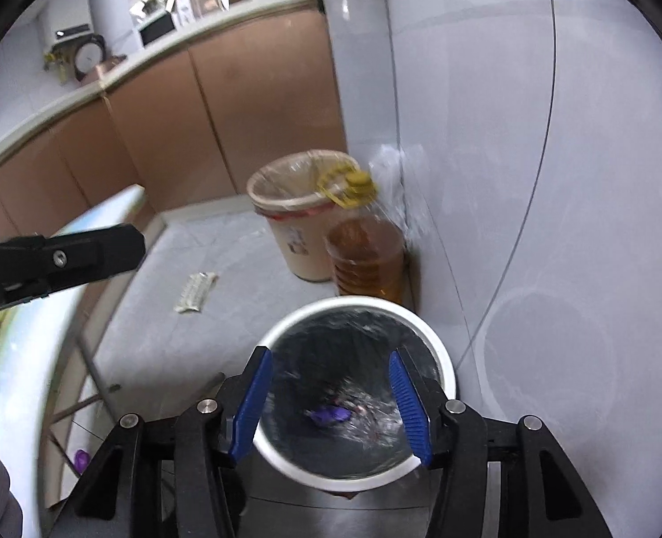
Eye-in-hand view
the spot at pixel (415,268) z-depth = 24 inches.
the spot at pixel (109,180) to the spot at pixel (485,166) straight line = 47 inches.
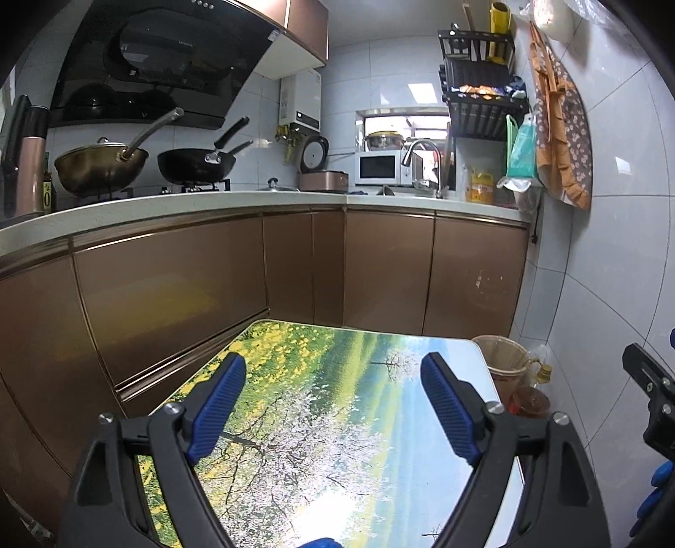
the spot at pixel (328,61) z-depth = 61 inches.
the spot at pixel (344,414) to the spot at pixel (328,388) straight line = 3 inches.
